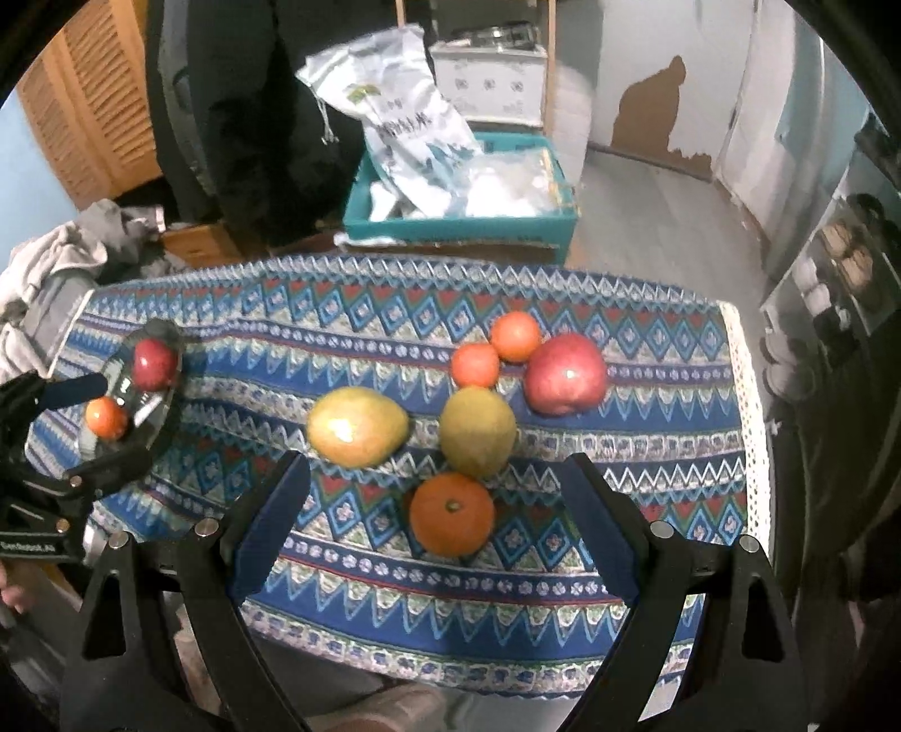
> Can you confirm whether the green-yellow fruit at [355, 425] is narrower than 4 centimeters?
Nope.
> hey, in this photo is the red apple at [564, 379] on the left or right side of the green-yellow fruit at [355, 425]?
Right.
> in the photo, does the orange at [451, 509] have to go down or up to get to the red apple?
Up.
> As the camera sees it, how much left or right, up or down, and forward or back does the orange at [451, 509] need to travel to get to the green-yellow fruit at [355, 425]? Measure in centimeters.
7.1 centimeters to the left, 5.4 centimeters up and 2.7 centimeters forward.
